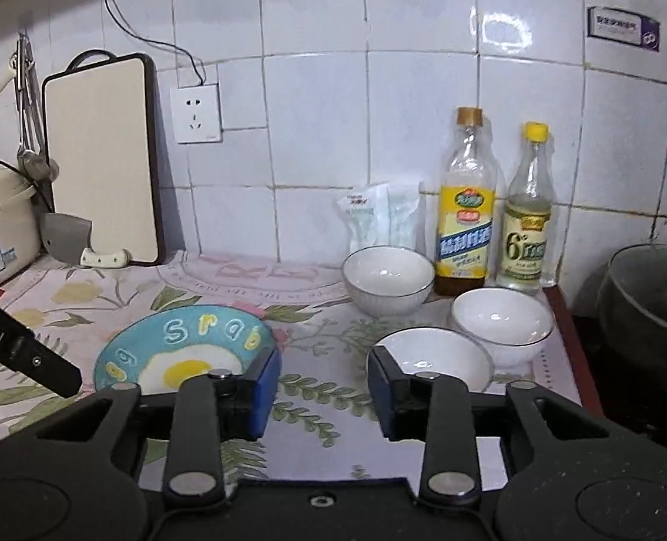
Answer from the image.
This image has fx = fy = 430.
**How far is the spot at (151, 75) from me, looking through this camera? A rough figure will do.**
about 62 cm

**Okay, the spot at (91, 360) versus the spot at (316, 263): which one's closer to the camera?**
the spot at (91, 360)

**Which of the spot at (22, 236) and the spot at (653, 239) is at the greater distance from the camera?**
the spot at (22, 236)

**what depth is the spot at (240, 64) at
A rough figure will do.**
about 59 cm

**Checking: how far is the spot at (145, 50) from my camera right now? A rough figure will do.**
about 60 cm

